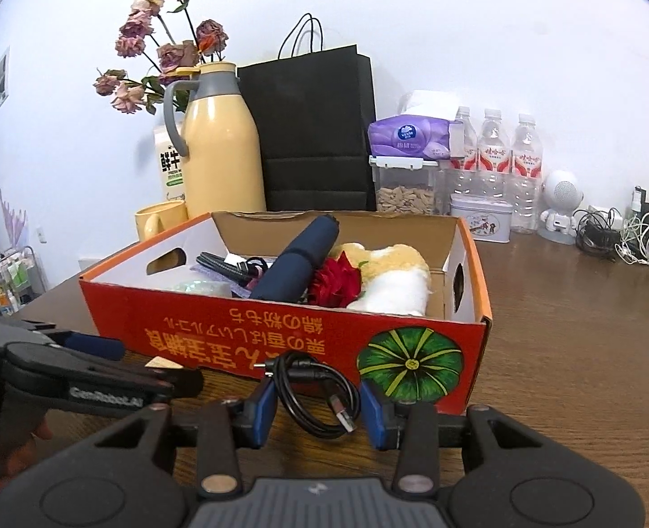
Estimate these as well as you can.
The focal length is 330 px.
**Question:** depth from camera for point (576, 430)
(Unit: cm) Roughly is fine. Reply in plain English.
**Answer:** That's 15 cm.

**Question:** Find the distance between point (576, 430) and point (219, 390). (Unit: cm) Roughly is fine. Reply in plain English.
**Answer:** I get 25 cm.

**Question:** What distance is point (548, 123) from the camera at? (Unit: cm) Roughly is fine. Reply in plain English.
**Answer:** 50 cm.

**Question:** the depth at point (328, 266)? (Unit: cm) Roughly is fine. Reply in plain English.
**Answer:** About 25 cm.

